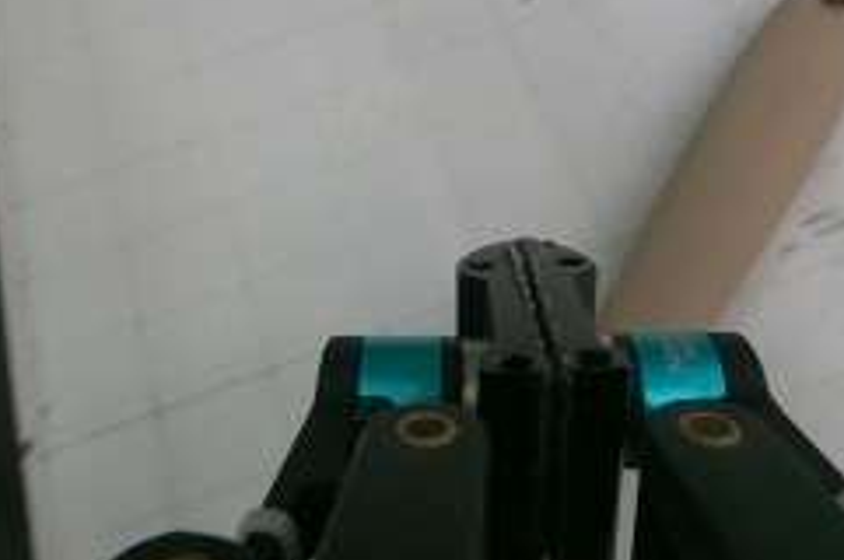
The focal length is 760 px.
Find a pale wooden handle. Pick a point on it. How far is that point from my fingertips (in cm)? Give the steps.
Where the fingertips would meet: pixel (500, 323), depth ≈ 11.2 cm
Pale wooden handle: pixel (747, 159), depth ≈ 14.0 cm
Forward = object depth - fingertip depth = 14.0 - 11.2 = 2.8 cm
Right of the fingertips ≈ 4.8 cm
Down from the fingertips ≈ -2.9 cm
Total distance = sqrt(forward^2 + right^2 + down^2) = sqrt(2.8^2 + 4.8^2 + (-2.9)^2) = 6.3 cm
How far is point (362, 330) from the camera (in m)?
0.150
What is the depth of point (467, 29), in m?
0.176
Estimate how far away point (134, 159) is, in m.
0.173
